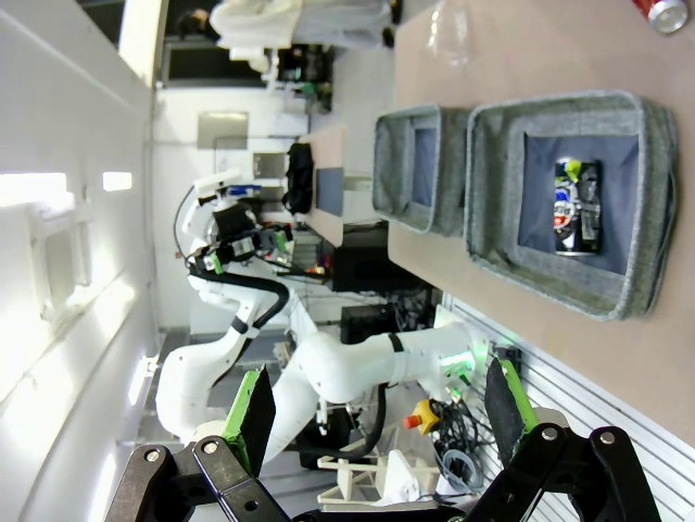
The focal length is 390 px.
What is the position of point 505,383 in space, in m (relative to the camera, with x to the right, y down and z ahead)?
(0.052, 0.036, 0.118)

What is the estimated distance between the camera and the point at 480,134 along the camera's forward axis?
0.517 m

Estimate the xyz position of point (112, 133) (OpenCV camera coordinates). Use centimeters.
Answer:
(-246.6, -146.3, 356.1)

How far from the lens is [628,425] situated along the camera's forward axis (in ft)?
1.525

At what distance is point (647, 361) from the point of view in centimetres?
33.4

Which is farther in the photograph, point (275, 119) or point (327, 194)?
point (275, 119)

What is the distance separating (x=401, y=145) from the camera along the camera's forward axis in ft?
2.834

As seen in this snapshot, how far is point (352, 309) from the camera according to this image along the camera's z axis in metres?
2.950

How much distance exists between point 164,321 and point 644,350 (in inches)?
260.99

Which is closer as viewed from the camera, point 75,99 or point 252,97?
point 75,99

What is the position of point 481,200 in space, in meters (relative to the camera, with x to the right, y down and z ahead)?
(0.196, -0.101, 0.542)

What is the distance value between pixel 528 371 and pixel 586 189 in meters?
0.460

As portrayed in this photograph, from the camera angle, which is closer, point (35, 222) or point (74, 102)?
point (35, 222)

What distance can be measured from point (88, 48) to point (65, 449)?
320.5 centimetres

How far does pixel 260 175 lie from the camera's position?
6.165 m

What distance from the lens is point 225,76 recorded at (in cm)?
553.9

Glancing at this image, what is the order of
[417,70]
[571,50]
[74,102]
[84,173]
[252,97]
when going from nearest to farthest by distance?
[571,50], [417,70], [74,102], [84,173], [252,97]

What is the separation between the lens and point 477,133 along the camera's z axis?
1.693 feet

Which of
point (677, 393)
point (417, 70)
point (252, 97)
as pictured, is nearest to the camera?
point (677, 393)

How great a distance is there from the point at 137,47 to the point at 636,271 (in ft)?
19.665

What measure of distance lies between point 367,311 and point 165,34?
5151 mm

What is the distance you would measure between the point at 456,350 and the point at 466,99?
0.553 meters

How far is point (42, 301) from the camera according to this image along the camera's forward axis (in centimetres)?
205.5
